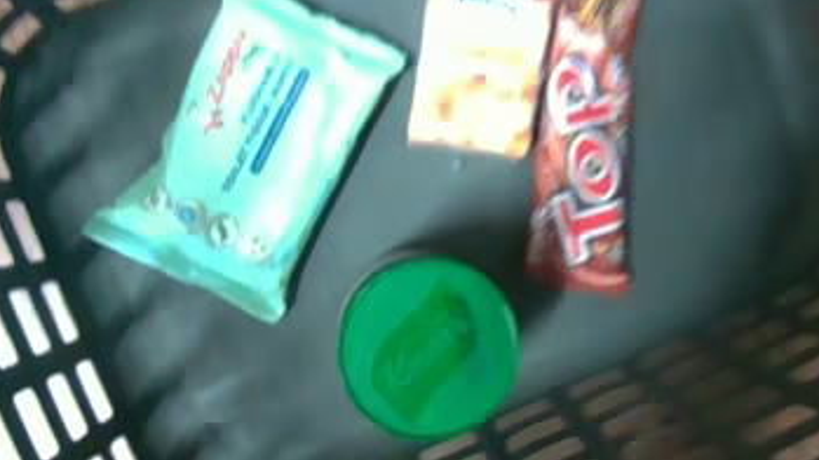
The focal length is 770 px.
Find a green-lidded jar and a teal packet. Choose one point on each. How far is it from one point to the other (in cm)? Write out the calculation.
Green-lidded jar: at (430, 348), depth ≈ 27.0 cm
Teal packet: at (212, 219), depth ≈ 31.5 cm
Gap across the image ≈ 10.5 cm
Depth gap = 31.5 - 27.0 = 4.5 cm
Total distance = sqrt(gap across the image^2 + depth gap^2) = sqrt(10.5^2 + 4.5^2) = 11.4 cm
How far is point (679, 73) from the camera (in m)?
0.37
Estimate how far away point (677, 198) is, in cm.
37.2
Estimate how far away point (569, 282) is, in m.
0.36
